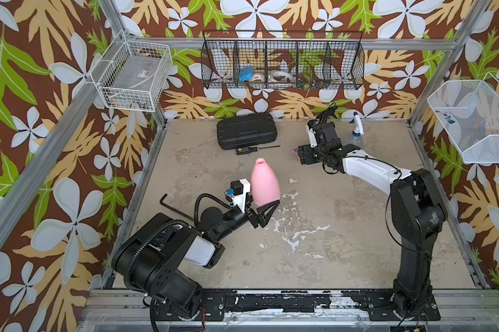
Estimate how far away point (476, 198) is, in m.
0.876
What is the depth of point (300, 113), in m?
1.248
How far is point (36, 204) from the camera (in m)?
0.600
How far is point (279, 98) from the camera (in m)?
1.182
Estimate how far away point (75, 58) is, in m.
0.729
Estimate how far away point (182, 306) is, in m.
0.633
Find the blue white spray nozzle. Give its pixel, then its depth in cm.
(357, 122), 98.2 cm
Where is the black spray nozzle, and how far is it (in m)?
(322, 117), 1.049 m
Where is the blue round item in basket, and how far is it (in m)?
(245, 74), 0.961 m
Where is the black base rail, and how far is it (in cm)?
(201, 307), 75.1 cm
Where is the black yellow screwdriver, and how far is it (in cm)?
(239, 150), 109.2 cm
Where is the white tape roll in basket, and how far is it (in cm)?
(279, 75), 100.1 cm
